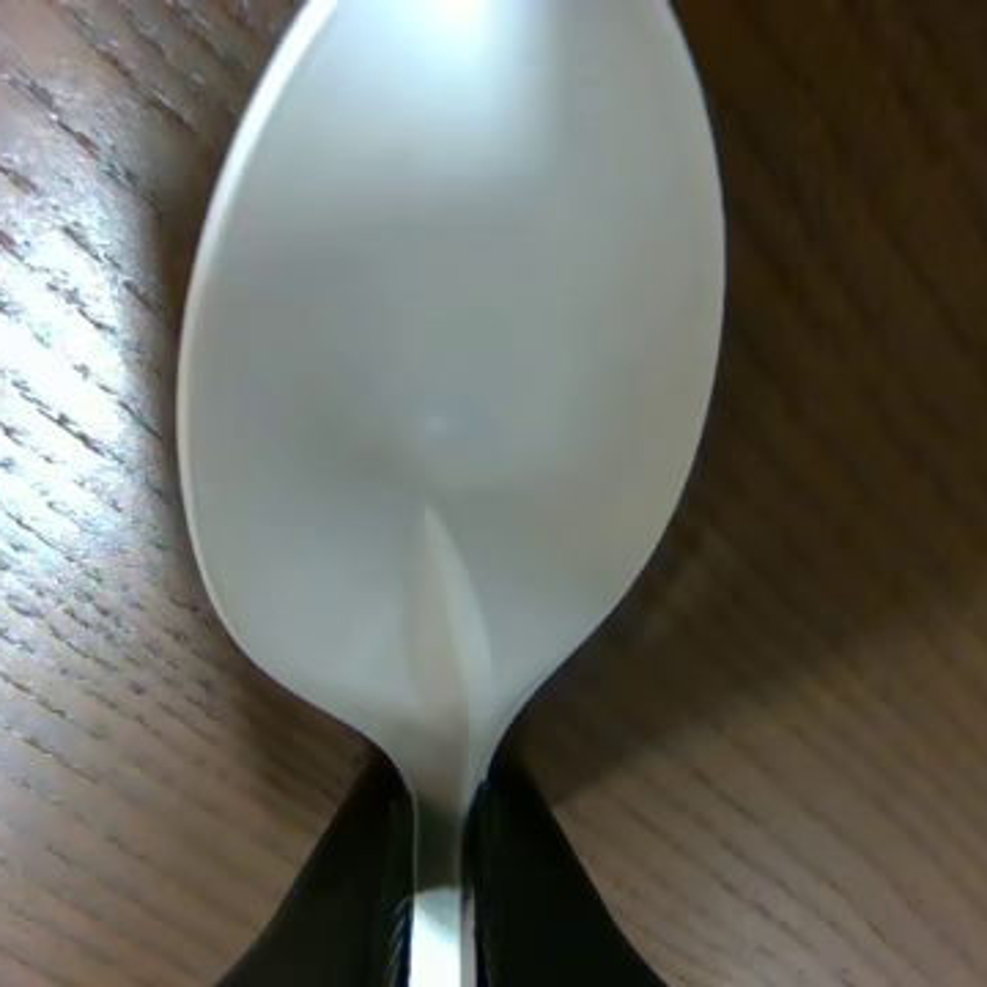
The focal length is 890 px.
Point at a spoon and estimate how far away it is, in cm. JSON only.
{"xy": [459, 289], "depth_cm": 6.4}
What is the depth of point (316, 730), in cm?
9.0
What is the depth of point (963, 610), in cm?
8.5
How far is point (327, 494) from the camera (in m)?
0.072
